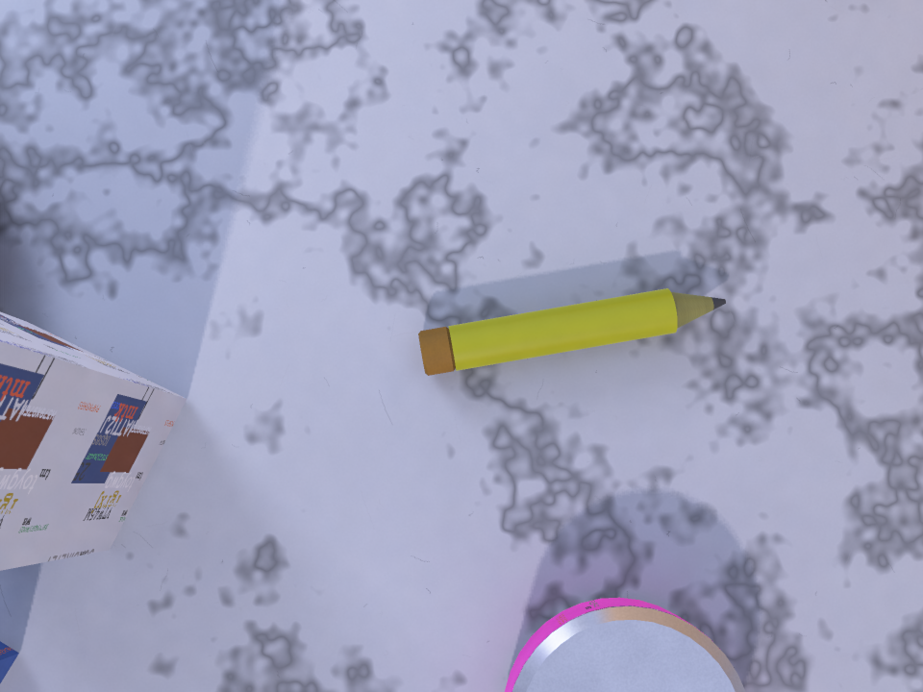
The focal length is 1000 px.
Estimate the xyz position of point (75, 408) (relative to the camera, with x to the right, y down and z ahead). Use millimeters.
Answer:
(-112, 18, 290)

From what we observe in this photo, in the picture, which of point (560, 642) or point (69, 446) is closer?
point (69, 446)

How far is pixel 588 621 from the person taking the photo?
1.134 ft

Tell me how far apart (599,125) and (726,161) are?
0.053 metres

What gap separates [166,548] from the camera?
1.252 ft

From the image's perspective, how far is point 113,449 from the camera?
0.336m

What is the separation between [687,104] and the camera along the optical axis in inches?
15.97

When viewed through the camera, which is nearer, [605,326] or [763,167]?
[605,326]

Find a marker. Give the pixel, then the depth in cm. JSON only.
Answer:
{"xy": [560, 330], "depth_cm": 37.6}

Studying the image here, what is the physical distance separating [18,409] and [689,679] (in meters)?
0.230

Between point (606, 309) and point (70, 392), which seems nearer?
point (70, 392)

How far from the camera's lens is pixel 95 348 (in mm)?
392

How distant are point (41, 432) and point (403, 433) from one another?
14.6 cm

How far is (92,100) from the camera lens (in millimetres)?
406

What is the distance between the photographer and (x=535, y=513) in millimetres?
383

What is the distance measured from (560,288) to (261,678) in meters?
0.187

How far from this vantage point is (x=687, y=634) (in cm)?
34.4

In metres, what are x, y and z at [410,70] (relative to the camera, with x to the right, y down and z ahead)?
(-0.021, -0.112, 0.408)
